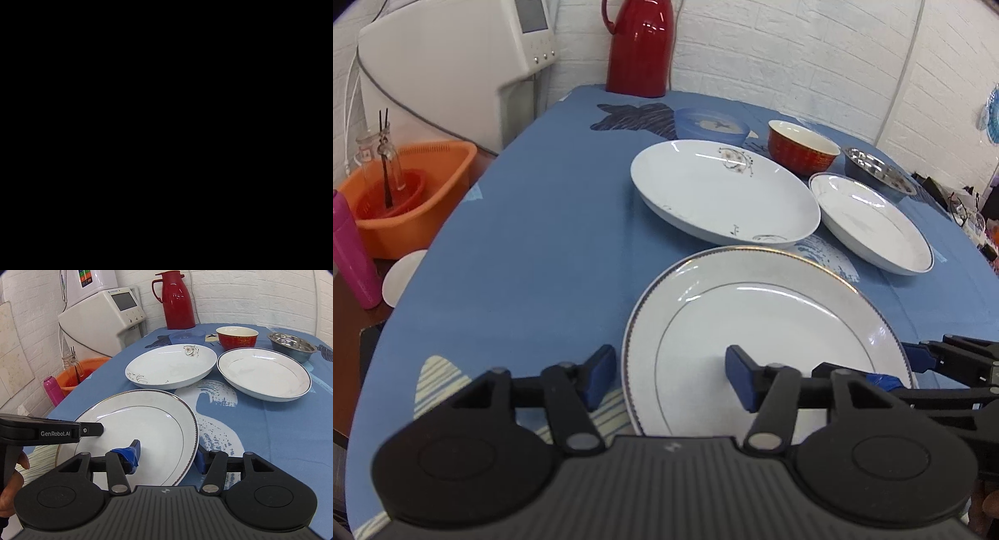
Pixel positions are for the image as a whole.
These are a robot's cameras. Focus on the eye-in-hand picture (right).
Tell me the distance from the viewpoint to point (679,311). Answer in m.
roughly 0.181 metres

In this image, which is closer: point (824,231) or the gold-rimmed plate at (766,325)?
the gold-rimmed plate at (766,325)

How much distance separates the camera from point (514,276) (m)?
roughly 0.198 metres

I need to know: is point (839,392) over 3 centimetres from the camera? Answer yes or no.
yes

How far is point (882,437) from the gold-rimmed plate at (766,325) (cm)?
roughly 13.9 centimetres

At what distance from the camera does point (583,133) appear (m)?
roughly 0.388 metres

